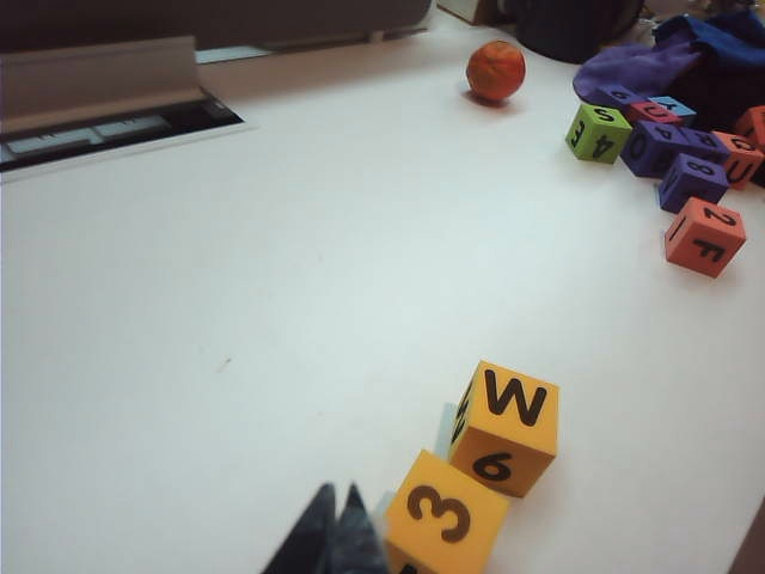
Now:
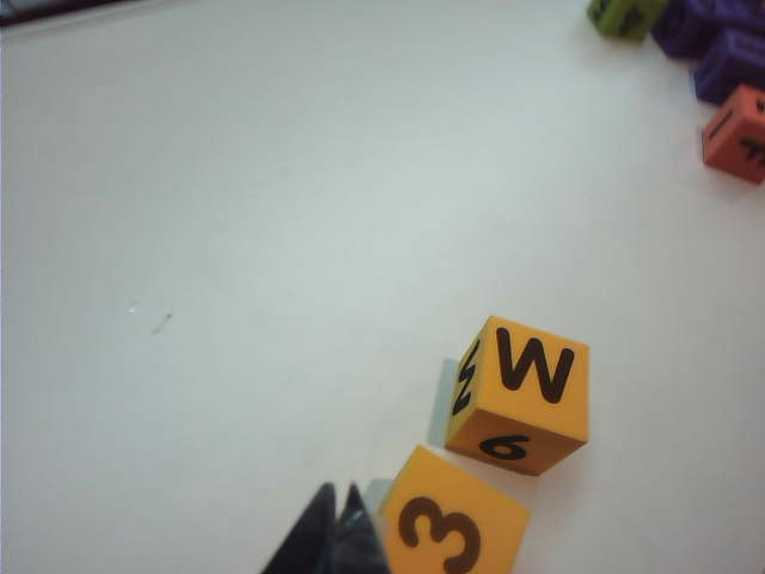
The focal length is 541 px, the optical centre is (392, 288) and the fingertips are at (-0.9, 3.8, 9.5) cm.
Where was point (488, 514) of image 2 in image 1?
[476, 501]
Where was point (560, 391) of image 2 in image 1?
[534, 417]
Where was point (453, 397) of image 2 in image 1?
[452, 430]
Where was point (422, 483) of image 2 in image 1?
[425, 476]
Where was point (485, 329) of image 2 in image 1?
[477, 371]
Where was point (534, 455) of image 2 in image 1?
[517, 474]
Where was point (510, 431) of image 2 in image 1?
[496, 449]
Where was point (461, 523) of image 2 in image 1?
[455, 505]
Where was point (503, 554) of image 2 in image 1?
[488, 532]
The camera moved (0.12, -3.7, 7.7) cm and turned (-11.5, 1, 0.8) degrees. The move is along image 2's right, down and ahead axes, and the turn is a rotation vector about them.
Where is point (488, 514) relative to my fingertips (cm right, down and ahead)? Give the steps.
Same point in image 1: (476, 501)
Lens distortion: small
Corrected for the turn = (476, 501) rotated by (11.5, -1, -0.8) degrees = (464, 382)
Shift in y = 382 - 514 = -132 px
Pixels from centre = 382 - 288 = 94 px
Depth = (focal length * move down - pixels from centre * move ahead) / shift = (541 * (-3.7) - 94 * 7.7) / (-132) = (-2001.7 - 723.8) / (-132) = -2725.5 / (-132) = 20.6 cm
Right of the camera = (x - centre x) * depth / focal length = (488 - 392) * 20.6 / 541 = 3.7 cm
Down from the camera = (y - centre y) * depth / focal length = (514 - 288) * 20.6 / 541 = 8.6 cm
Offset = (right, down, depth) - fingertips = (3.7, 8.6, 20.6) - (-0.9, 3.8, 9.5) = (4.6, 4.8, 11.1) cm
Between the fingers? no
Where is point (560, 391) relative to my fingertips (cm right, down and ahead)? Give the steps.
Same point in image 1: (534, 417)
Lens distortion: small
Corrected for the turn = (534, 417) rotated by (11.5, -1, -0.8) degrees = (521, 304)
Shift in y = 304 - 391 = -87 px
Pixels from centre = 304 - 288 = 16 px
Depth = (focal length * move down - pixels from centre * move ahead) / shift = (541 * (-3.7) - 16 * 7.7) / (-87) = (-2001.7 - 123.2) / (-87) = -2124.9 / (-87) = 24.4 cm
Right of the camera = (x - centre x) * depth / focal length = (560 - 392) * 24.4 / 541 = 7.6 cm
Down from the camera = (y - centre y) * depth / focal length = (391 - 288) * 24.4 / 541 = 4.6 cm
Offset = (right, down, depth) - fingertips = (7.6, 4.6, 24.4) - (-0.9, 3.8, 9.5) = (8.5, 0.8, 14.9) cm
Between the fingers? no
